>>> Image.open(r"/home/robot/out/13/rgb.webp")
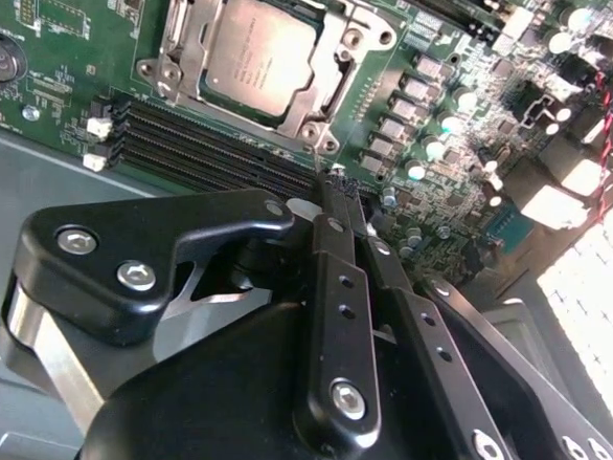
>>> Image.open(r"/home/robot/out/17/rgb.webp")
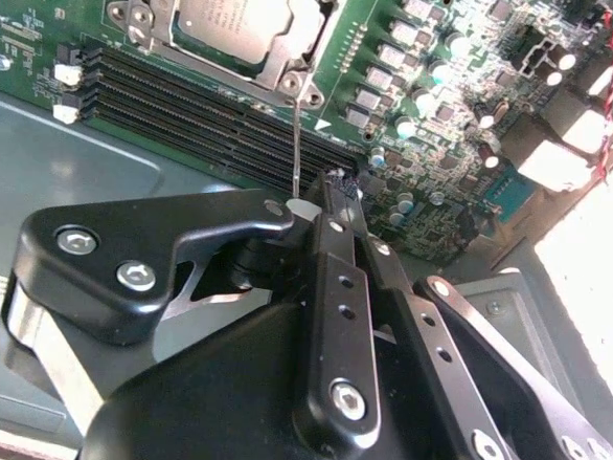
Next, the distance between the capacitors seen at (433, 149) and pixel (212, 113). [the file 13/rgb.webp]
About 10.8 cm.
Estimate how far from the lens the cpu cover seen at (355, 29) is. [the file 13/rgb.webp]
Around 16.8 cm.
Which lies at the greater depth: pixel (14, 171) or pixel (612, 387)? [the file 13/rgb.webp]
I think pixel (14, 171).
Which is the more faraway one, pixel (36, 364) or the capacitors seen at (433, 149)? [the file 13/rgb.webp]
The capacitors seen at (433, 149), by depth.
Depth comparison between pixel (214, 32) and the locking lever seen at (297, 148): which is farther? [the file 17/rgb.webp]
It would be the locking lever seen at (297, 148).
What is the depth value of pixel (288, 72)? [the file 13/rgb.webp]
That's 18.0 cm.
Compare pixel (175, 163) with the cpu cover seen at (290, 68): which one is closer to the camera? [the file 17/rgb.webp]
Going with the cpu cover seen at (290, 68).
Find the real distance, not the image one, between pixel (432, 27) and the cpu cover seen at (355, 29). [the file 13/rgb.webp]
Looks like 3.4 cm.
